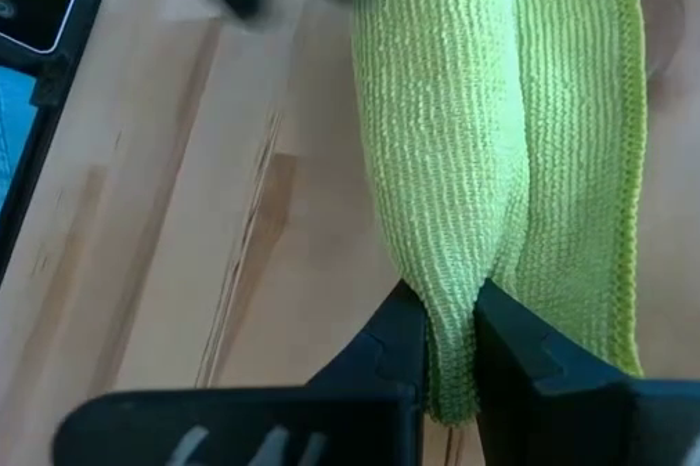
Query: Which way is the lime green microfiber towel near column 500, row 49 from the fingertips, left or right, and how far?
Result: right 13 millimetres
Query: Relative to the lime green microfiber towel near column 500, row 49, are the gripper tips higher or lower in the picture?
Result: lower
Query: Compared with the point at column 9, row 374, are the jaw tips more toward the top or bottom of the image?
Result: top
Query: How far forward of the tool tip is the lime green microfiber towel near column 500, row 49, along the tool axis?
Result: 17 millimetres
